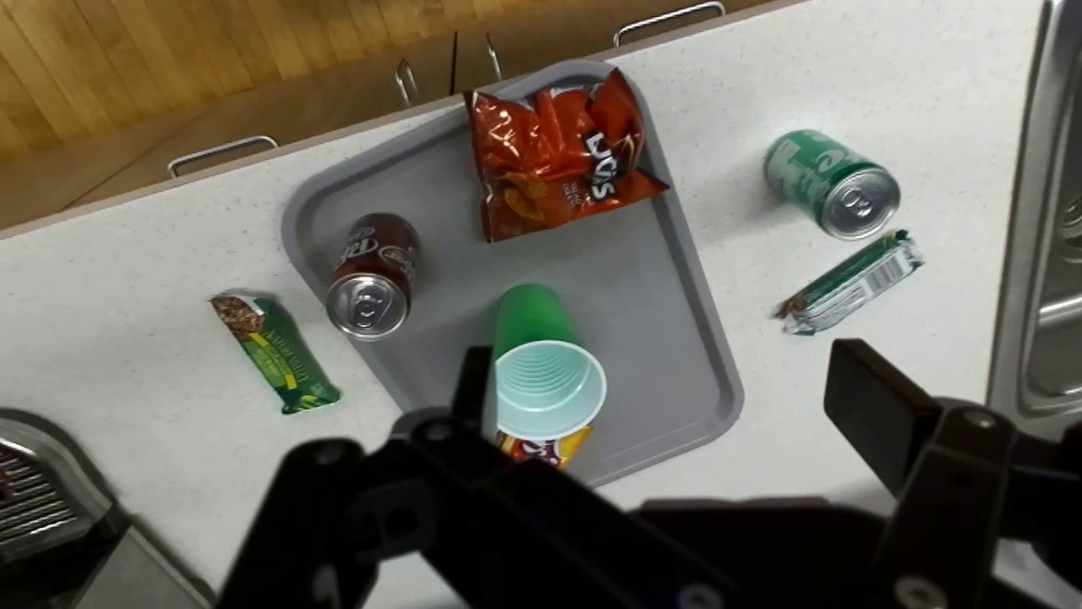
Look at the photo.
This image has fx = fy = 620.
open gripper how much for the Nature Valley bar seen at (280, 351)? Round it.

about 2 inches

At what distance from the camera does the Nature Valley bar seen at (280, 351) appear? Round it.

about 21 inches

